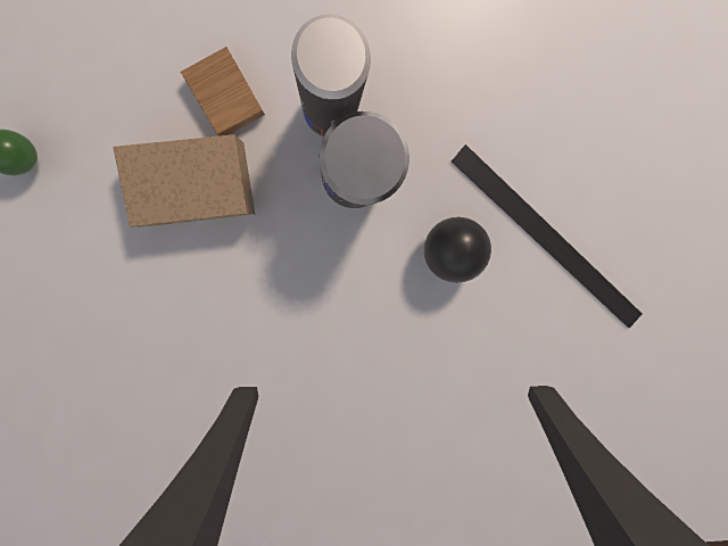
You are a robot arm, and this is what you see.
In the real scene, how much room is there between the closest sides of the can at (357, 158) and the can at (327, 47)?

0.8 cm

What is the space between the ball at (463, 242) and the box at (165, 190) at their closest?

17.2 cm

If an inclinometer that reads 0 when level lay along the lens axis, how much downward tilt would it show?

80°

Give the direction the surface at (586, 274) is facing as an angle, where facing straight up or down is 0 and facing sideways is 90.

0°

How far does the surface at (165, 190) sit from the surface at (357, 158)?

18.6 cm

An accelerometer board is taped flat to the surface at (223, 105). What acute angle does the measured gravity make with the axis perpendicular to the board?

0°

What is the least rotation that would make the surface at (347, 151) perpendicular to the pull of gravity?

0°

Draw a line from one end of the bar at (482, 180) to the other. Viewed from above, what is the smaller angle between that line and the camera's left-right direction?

40°

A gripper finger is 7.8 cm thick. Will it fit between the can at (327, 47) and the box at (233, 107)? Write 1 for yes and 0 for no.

0

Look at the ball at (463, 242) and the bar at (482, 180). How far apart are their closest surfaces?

4.3 cm

